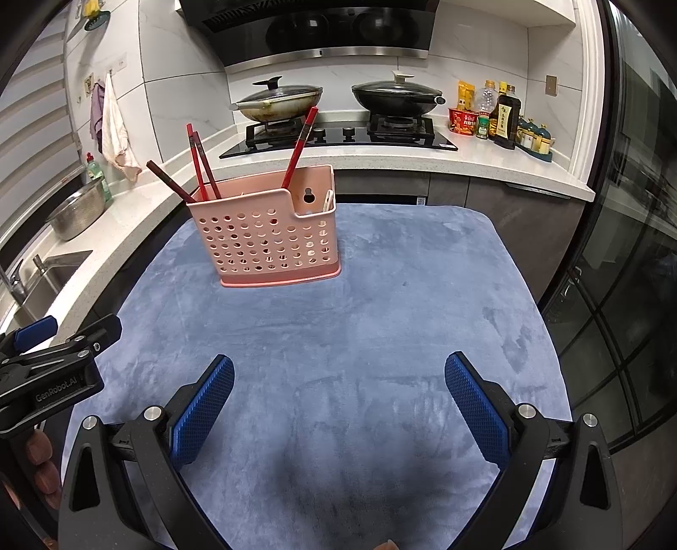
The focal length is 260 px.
**Question:** From this vantage point, how far off is the spot at pixel (x=157, y=293)?
**Answer:** around 378 mm

**Question:** What's the straight distance from the spot at pixel (x=153, y=286) over to the spot at pixel (x=138, y=226)?
**Answer:** around 189 mm

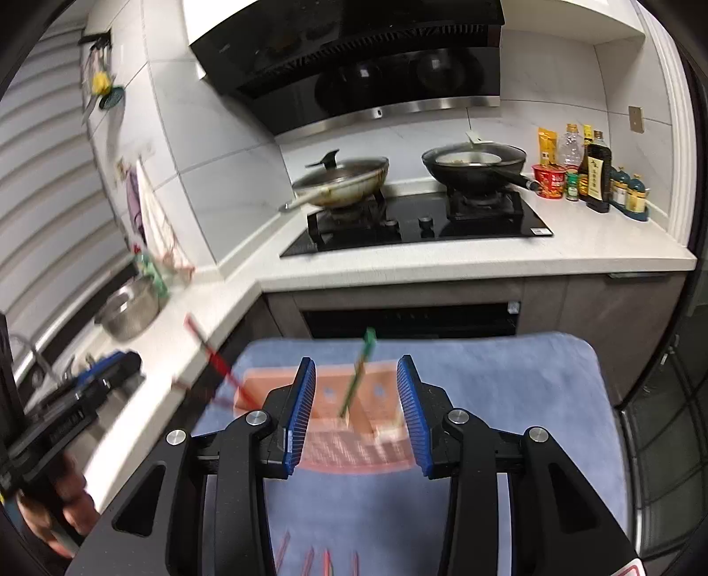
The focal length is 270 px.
**Question:** From this vantage point, how far off is the green-tipped chopstick located at (x=358, y=377)?
**Answer:** around 262 mm

**Question:** What's the straight distance from the green-tipped chopstick located at (x=358, y=377) over to the spot at pixel (x=243, y=334)?
**Answer:** around 504 mm

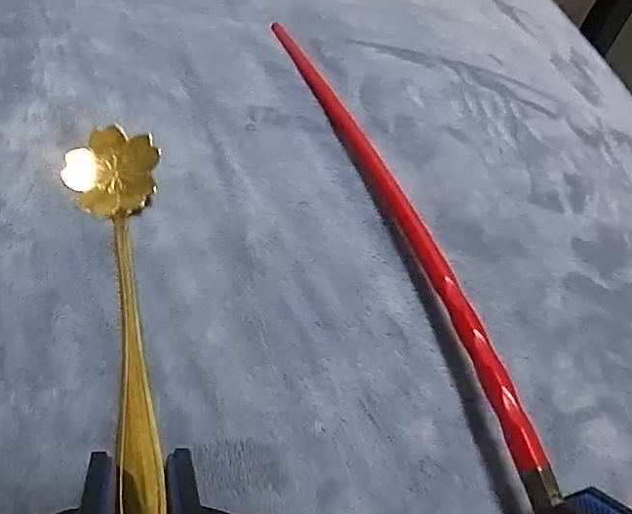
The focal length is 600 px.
**Question:** From this vantage point, how far off is the gold spoon located at (x=127, y=303)?
**Answer:** around 146 mm

**Question:** What's the straight distance from the chopstick located at (x=424, y=244) over to the gold spoon located at (x=127, y=303)?
**Answer:** around 95 mm

